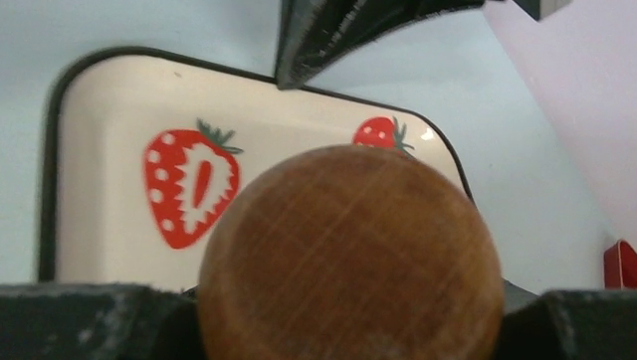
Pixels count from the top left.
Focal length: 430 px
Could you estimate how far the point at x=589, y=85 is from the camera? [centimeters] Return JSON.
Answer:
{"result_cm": 49.3}
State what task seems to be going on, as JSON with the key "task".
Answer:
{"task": "handling a rounded wooden object over or near a tray"}
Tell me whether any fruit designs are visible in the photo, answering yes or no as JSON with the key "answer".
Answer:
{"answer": "yes"}
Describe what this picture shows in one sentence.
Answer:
A rounded brown wooden object is seen close up in front of a cream tray with a dark rim and red strawberry designs, with a black pointed tool or gripper part at the top.
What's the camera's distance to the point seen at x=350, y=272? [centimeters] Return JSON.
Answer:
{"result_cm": 6.3}
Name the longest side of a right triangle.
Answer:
The longest side of a right triangle is called the hypotenuse.
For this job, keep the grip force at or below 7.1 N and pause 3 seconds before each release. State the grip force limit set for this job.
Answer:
The grip force limit is 7.1 N.
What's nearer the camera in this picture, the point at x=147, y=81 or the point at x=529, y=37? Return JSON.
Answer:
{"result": "point at x=147, y=81"}
